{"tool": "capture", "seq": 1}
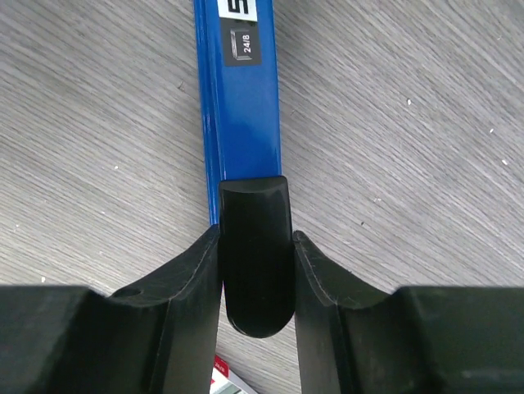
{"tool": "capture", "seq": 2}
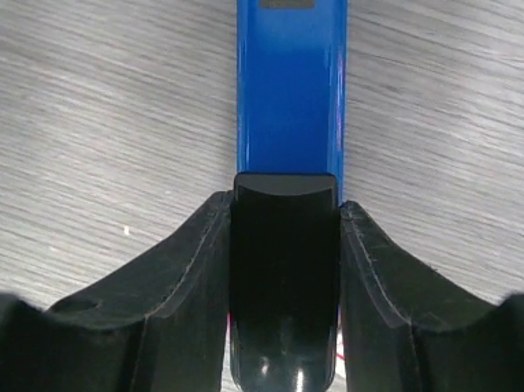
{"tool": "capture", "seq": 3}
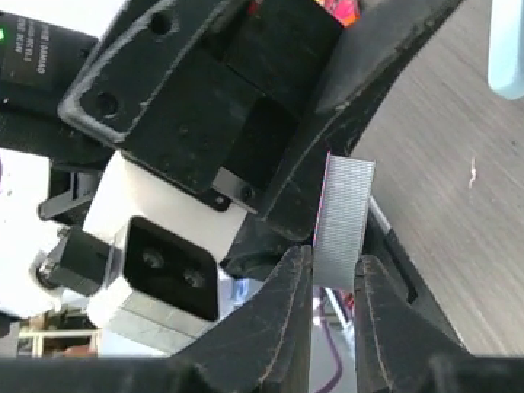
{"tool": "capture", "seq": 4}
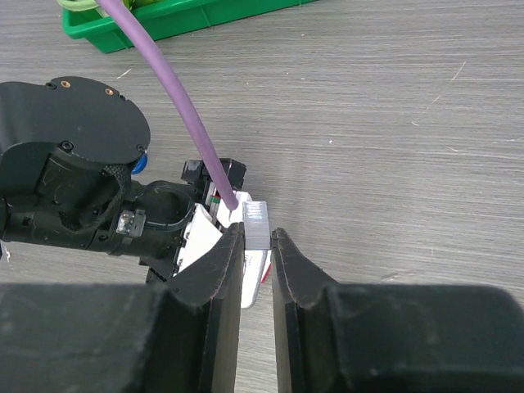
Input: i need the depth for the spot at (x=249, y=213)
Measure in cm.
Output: 16.5 centimetres
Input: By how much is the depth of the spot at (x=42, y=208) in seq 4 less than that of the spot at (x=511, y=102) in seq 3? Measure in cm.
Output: 19.9 centimetres
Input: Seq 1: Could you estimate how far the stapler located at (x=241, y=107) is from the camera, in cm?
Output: 13.2 centimetres
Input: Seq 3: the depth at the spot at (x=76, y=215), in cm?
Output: 34.7 centimetres
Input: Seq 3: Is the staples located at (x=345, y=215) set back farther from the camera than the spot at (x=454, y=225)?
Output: no
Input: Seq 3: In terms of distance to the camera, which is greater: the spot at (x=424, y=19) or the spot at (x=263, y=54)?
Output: the spot at (x=263, y=54)
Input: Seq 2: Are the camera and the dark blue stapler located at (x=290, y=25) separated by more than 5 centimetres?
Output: yes
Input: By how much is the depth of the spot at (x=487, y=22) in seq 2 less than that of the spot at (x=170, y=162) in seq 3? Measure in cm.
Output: 6.3 centimetres
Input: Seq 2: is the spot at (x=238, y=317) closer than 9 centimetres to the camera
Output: no
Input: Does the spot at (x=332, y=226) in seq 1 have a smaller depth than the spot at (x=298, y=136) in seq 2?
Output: no
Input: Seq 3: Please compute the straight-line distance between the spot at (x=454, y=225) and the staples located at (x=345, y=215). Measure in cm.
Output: 30.7 centimetres
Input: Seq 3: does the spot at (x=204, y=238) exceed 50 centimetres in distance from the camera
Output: no
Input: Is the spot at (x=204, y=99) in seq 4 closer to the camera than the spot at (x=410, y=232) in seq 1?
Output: no
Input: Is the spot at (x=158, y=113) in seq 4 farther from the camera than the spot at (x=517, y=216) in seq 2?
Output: yes
